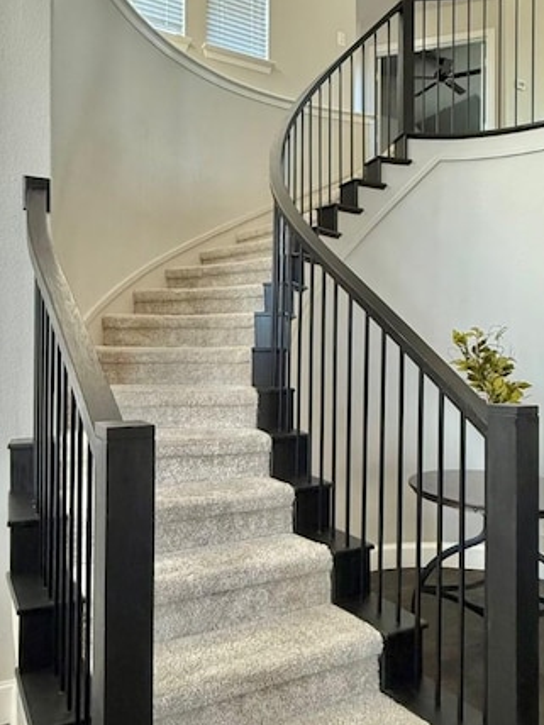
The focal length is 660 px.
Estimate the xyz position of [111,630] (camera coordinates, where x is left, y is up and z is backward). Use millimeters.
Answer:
(268, -444, -1086)

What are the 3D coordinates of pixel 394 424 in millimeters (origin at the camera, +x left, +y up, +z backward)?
(-721, -368, -4002)

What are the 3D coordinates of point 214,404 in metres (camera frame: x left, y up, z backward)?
(0.25, -0.18, -2.83)

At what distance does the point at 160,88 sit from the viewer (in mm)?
4360

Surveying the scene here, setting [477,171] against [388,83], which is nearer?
[477,171]

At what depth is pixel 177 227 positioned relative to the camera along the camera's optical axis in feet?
14.7

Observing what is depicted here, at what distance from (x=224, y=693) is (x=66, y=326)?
1.01 metres

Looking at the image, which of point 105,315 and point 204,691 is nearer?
point 204,691

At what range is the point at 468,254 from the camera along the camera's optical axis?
13.4 ft

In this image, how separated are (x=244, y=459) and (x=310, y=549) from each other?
476 mm

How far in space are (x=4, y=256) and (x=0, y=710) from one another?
162 cm

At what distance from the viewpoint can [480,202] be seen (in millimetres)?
4072

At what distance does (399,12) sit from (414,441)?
9.26 ft

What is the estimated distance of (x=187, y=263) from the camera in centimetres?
453

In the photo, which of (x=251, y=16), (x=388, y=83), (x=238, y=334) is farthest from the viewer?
(x=388, y=83)

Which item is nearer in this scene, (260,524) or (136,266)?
(260,524)

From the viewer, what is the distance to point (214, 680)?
1.67 metres

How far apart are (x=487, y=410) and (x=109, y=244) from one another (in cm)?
290

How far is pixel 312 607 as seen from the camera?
2.13m

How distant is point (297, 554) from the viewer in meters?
2.14

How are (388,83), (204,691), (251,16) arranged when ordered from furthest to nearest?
1. (388,83)
2. (251,16)
3. (204,691)

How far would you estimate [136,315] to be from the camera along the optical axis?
3.91m

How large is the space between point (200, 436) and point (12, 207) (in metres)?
1.09
